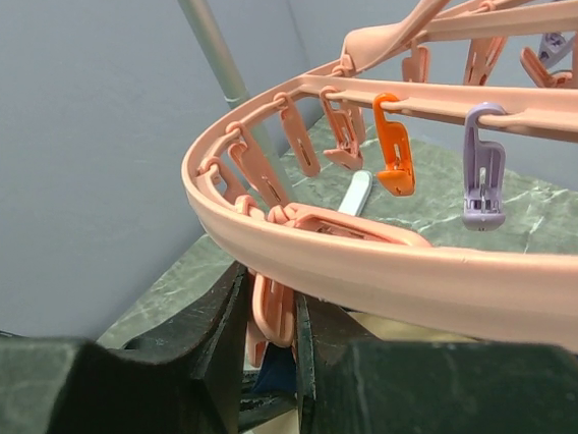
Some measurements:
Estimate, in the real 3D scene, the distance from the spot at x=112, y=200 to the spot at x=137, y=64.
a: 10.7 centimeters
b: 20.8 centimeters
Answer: b
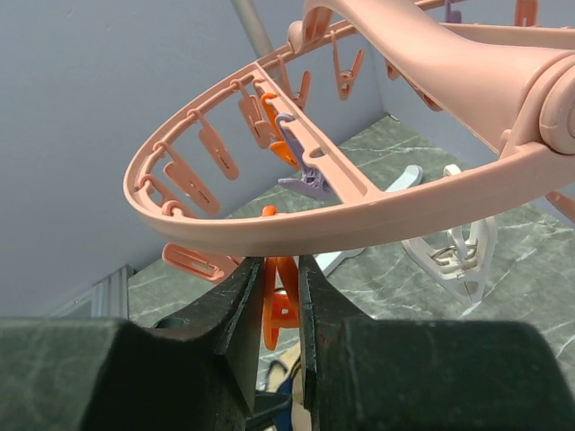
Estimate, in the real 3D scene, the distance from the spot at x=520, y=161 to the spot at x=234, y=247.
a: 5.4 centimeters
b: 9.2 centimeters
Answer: b
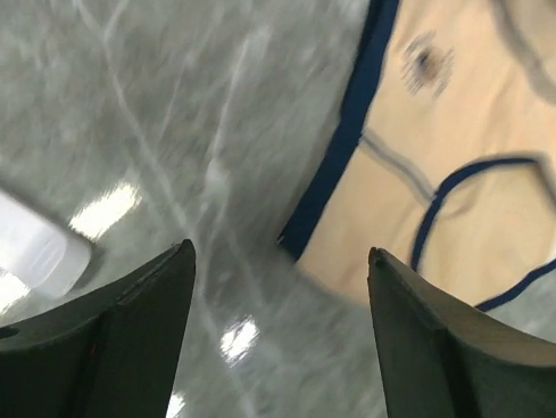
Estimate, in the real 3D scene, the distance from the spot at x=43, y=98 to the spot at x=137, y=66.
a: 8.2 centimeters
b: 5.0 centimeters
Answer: b
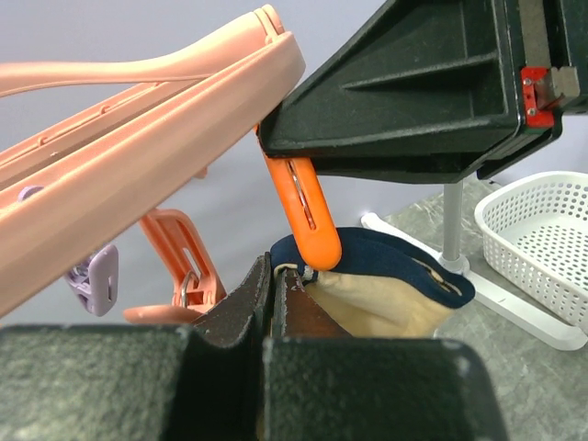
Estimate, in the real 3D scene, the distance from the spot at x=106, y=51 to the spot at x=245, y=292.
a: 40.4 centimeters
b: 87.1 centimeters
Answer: a
